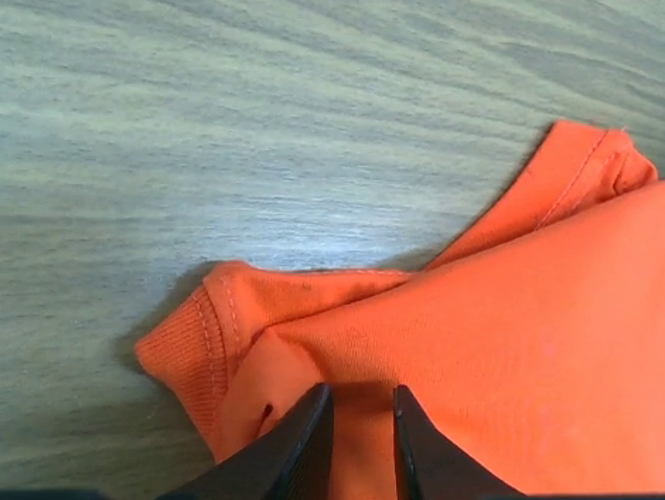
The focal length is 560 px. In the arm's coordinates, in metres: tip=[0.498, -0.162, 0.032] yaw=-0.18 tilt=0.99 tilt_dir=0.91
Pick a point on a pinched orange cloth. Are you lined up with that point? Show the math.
Pinched orange cloth: pixel (541, 342)
Going straight down, the gripper lands at: (361, 389)
Error right in the image: about 0.060 m
Error up in the image: about 0.011 m
Image right, in the arm's axes = (cos(yaw), sin(yaw)) = (cos(-0.18), sin(-0.18)) = (0.984, -0.179)
Image up, in the arm's axes = (-sin(yaw), cos(yaw)) = (0.179, 0.984)
Move = error right * image right + error up * image up = 0.060 * (0.984, -0.179) + 0.011 * (0.179, 0.984) = (0.061, 0.000) m
New position = tip + move = (0.498, -0.162) + (0.061, 0.000) = (0.559, -0.162) m
Length of the move = sqrt(0.061^2 + 0.000^2) = 0.061 m
Lined up (within 0.02 m)? 0.061 >= 0.02, so no
